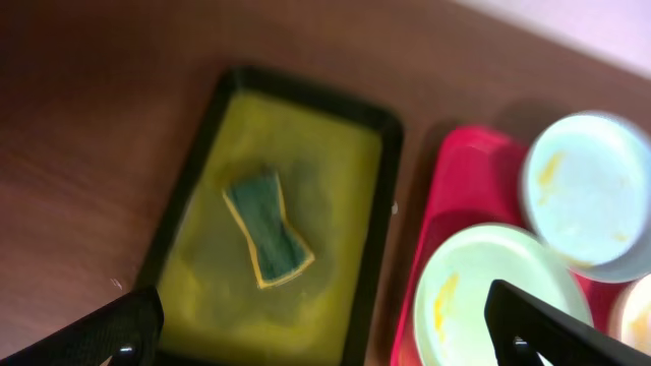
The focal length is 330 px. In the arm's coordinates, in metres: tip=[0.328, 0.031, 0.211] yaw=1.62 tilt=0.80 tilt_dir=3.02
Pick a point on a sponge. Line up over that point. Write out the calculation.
Sponge: at (281, 253)
Spot straight below the gripper: (281, 298)
Gap right in the picture ≈ -0.003 m
Gap up in the picture ≈ 0.036 m
Picture right, in the arm's axes = (cos(yaw), sin(yaw)) = (cos(1.62), sin(1.62)) = (-0.049, 0.999)
Picture up, in the arm's axes = (-sin(yaw), cos(yaw)) = (-0.999, -0.049)
Move = gap right × picture right + gap up × picture up = -0.003 × (-0.049, 0.999) + 0.036 × (-0.999, -0.049) = (-0.036, -0.005) m
Target = tip + move = (0.328, 0.031) + (-0.036, -0.005) = (0.292, 0.026) m
Length of the move = √((-0.036)² + (-0.005)²) = 0.036 m
Lined up before the move (within 0.02 m)? 0.036 ≥ 0.02, so no
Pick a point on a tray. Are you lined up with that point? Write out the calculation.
Tray: at (258, 95)
Spot straight below the gripper: (281, 298)
Gap right in the picture ≈ -0.035 m
Gap up in the picture ≈ 0.206 m
Picture right, in the arm's axes = (cos(yaw), sin(yaw)) = (cos(1.62), sin(1.62)) = (-0.049, 0.999)
Picture up, in the arm's axes = (-sin(yaw), cos(yaw)) = (-0.999, -0.049)
Move = gap right × picture right + gap up × picture up = -0.035 × (-0.049, 0.999) + 0.206 × (-0.999, -0.049) = (-0.204, -0.045) m
Target = tip + move = (0.328, 0.031) + (-0.204, -0.045) = (0.124, -0.014) m
Length of the move = √((-0.204)² + (-0.045)²) = 0.209 m
Lined up (within 0.02 m)? 0.209 ≥ 0.02, so no
